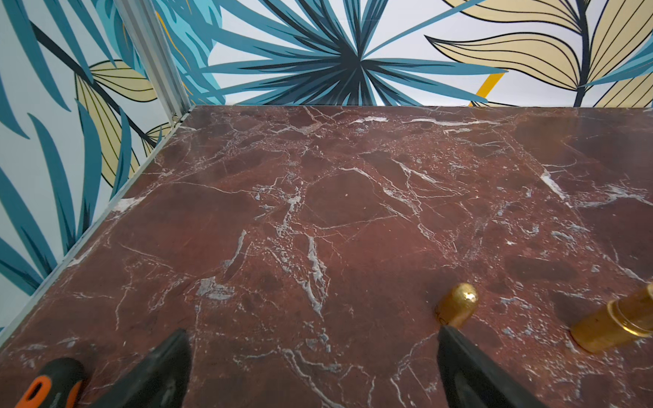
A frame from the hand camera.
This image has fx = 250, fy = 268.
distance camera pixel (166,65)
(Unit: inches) ~15.2 in
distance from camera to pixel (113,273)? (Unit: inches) ~8.3 in
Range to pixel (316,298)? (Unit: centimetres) ~19.8 cm
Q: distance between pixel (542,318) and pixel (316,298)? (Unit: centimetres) ~16.3 cm
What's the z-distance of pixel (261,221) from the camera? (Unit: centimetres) ~24.6 cm
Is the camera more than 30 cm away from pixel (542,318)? no
